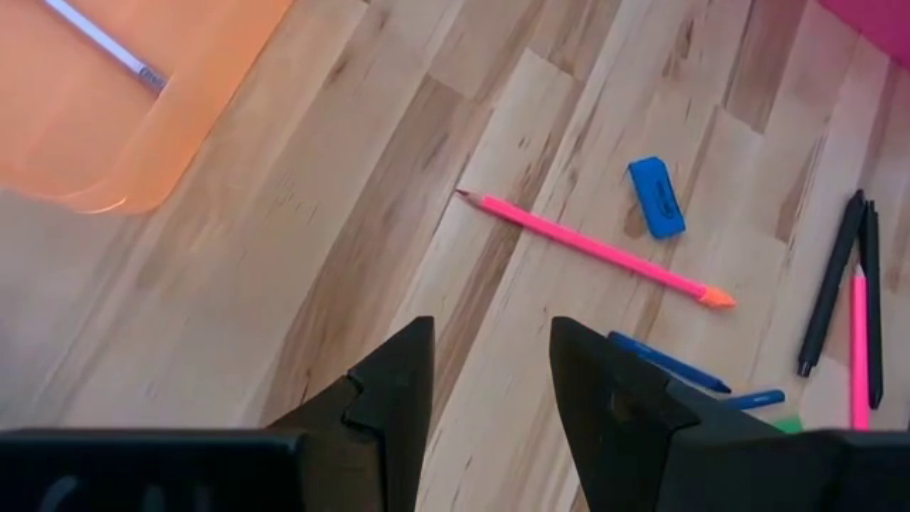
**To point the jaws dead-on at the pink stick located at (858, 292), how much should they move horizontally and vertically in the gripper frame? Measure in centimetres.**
Right by 27.1 cm; down by 7.5 cm.

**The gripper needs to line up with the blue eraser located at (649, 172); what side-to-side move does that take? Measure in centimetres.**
Right by 10.8 cm.

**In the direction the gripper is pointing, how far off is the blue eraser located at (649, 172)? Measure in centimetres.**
19.1 cm.

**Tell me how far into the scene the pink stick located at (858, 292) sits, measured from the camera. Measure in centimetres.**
32.1 cm.

